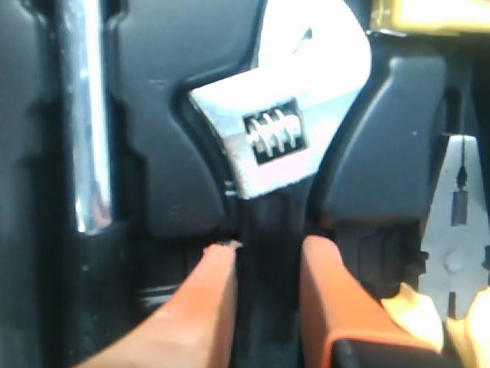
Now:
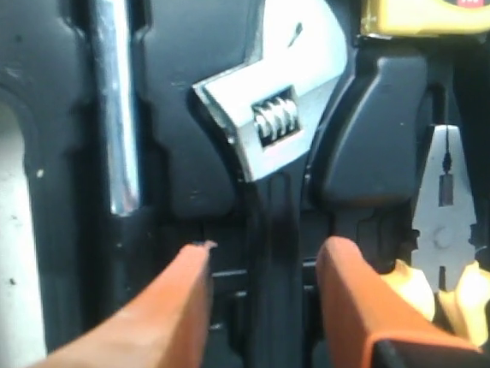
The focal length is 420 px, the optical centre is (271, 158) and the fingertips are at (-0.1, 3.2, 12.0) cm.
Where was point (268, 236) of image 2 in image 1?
[261, 259]
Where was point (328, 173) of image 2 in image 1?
[329, 187]
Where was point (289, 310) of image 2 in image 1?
[283, 341]
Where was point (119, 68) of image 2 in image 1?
[88, 61]
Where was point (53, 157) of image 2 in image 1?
[6, 166]
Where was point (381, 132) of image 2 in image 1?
[392, 142]
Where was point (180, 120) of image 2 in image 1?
[160, 123]
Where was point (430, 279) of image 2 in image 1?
[439, 306]
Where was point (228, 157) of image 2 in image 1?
[216, 167]
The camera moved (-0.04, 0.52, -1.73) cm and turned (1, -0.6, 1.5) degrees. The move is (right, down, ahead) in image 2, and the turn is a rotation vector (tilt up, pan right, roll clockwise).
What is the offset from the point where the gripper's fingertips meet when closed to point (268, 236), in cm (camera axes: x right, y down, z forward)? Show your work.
Match in image 1: (261, 259)
Lens distortion: small
Corrected for the turn = (261, 259) rotated by (-1, 0.6, -1.5) degrees = (268, 267)
Parallax in y = 267 - 236 = 31 px
Pixels from centre = 267 - 158 = 109 px
Depth = (focal length * move down - pixels from centre * move ahead) / parallax = (420 * 0.52 - 109 * (-1.73)) / 31 = (218.4 - (-188.57)) / 31 = 406.97 / 31 = 13.1 cm
Right of the camera = (x - centre x) * depth / focal length = (268 - 271) * 13.1 / 420 = -0.1 cm
Down from the camera = (y - centre y) * depth / focal length = (236 - 158) * 13.1 / 420 = 2.4 cm
Offset = (right, down, depth) - fingertips = (-0.1, 2.4, 13.1) - (-0.1, 3.2, 12.0) = (0.0, -0.8, 1.1) cm
Between the fingers? maybe
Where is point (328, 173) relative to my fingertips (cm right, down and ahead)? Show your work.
Match in image 1: (329, 187)
Lens distortion: small
Corrected for the turn = (329, 187) rotated by (-1, 0.6, -1.5) degrees = (334, 193)
Parallax in y = 193 - 173 = 20 px
Pixels from centre = 193 - 158 = 35 px
Depth = (focal length * move down - pixels from centre * move ahead) / parallax = (420 * 0.52 - 35 * (-1.73)) / 20 = (218.4 - (-60.55)) / 20 = 278.95 / 20 = 13.9 cm
Right of the camera = (x - centre x) * depth / focal length = (328 - 271) * 13.9 / 420 = 1.9 cm
Down from the camera = (y - centre y) * depth / focal length = (173 - 158) * 13.9 / 420 = 0.5 cm
Offset = (right, down, depth) - fingertips = (1.9, 0.5, 13.9) - (-0.1, 3.2, 12.0) = (2.0, -2.7, 1.9) cm
Between the fingers? no
